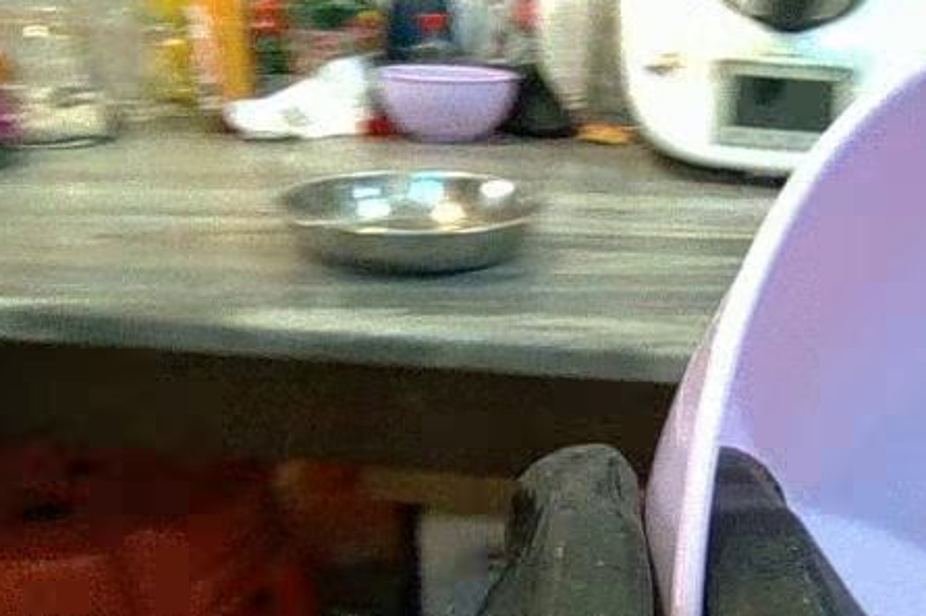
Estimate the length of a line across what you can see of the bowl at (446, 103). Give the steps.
Physical span ≈ 13.3 cm
Opposite edges: (383, 103), (511, 103)
Apparent span = 511 - 383 = 128 px
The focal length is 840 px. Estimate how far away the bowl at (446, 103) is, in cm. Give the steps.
Depth = focal length · physical span / apparent span = 840 · 13.3 / 128 = 87.3 cm
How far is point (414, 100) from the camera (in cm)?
82.7
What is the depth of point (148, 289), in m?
0.42
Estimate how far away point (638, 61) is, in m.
0.75
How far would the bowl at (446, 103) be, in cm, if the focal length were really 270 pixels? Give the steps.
Depth = focal length · physical span / apparent span = 270 · 13.3 / 128 = 28.1 cm
